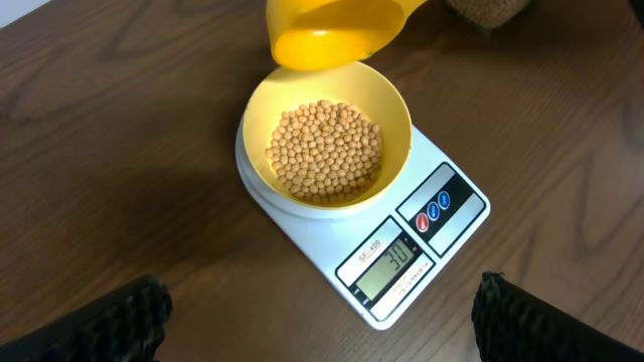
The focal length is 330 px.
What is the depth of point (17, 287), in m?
0.260
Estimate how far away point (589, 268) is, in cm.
29.2
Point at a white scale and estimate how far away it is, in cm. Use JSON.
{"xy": [380, 246], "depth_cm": 26.9}
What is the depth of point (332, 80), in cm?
26.6
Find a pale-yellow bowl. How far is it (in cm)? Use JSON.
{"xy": [352, 84], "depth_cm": 26.6}
